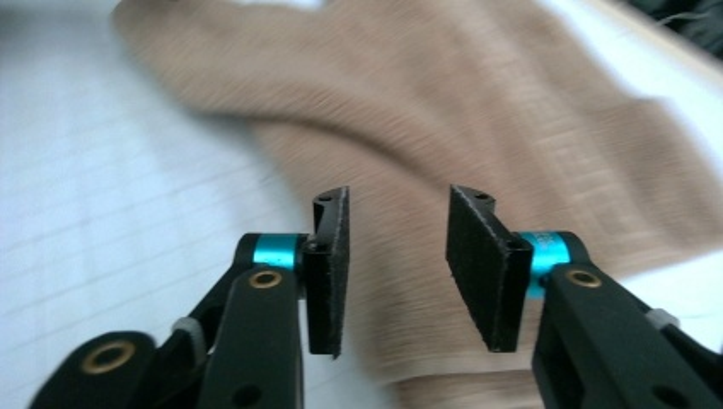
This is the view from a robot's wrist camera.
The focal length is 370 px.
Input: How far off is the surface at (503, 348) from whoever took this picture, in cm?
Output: 8.4 cm.
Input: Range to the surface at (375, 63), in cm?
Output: 27.0 cm.
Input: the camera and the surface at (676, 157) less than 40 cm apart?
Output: Yes.
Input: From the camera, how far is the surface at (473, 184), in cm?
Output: 22.1 cm.
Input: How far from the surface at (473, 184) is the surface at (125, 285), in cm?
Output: 19.7 cm.
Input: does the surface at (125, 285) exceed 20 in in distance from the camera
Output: No.
